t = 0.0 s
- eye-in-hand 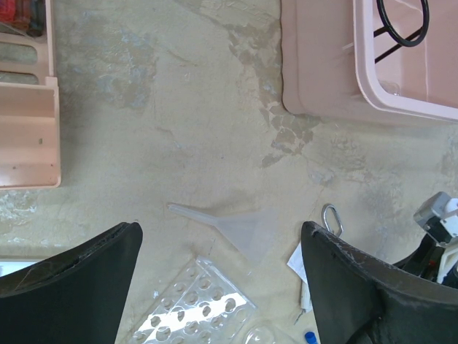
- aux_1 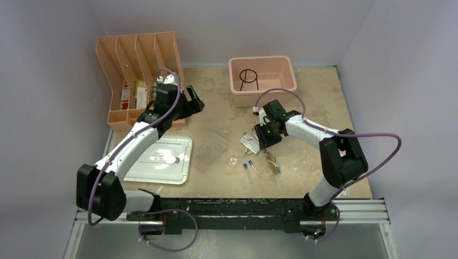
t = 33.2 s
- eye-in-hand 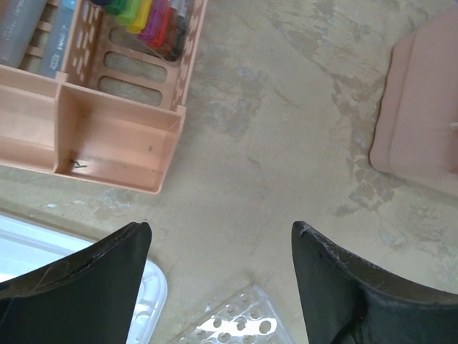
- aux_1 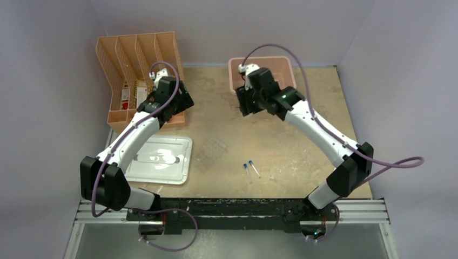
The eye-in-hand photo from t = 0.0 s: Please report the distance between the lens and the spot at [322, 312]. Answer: ~0.112 meters
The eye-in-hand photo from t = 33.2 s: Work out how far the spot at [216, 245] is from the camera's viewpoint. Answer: ~0.328 meters
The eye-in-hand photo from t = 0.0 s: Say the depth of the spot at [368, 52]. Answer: ~0.252 meters
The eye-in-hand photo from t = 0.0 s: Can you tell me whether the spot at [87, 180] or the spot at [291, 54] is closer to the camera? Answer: The spot at [87, 180]
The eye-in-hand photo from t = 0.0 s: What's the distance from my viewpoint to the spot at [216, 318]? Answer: ~0.337 meters
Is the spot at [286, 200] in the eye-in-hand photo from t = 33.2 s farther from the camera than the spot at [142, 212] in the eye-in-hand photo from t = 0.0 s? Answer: Yep
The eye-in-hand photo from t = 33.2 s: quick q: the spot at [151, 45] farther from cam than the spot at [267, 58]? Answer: Nope
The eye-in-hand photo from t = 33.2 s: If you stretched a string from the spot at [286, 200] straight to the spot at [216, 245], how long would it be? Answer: ~0.092 meters
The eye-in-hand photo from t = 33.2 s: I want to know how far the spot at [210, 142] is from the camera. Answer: ~0.325 meters
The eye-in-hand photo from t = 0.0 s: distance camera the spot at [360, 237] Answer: ~0.449 meters
